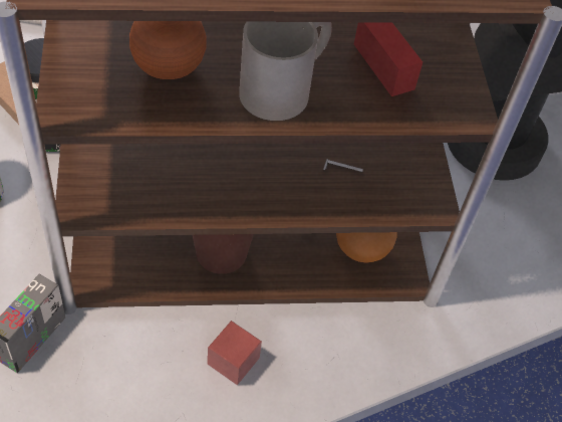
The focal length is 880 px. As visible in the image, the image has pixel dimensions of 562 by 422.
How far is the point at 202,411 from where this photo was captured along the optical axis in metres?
0.969

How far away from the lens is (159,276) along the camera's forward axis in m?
1.054

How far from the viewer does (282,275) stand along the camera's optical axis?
1070 mm

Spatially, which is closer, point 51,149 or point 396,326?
point 396,326

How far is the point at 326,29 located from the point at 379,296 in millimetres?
368

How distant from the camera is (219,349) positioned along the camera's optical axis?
968 mm

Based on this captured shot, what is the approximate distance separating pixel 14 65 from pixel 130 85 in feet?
0.485

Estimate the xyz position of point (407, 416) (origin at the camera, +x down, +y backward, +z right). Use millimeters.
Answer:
(380, -1644, 235)

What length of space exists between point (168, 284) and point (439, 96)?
398 mm

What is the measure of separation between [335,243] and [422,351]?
17.0 centimetres

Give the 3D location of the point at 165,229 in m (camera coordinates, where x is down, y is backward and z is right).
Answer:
(0.019, -0.917, -0.121)

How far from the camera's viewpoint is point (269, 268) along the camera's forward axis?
1074mm

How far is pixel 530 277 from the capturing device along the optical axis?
111.2 cm

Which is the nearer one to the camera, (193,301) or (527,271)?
(193,301)

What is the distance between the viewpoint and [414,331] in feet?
3.454

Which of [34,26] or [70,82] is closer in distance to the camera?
[70,82]

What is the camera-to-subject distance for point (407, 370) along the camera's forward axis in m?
1.021
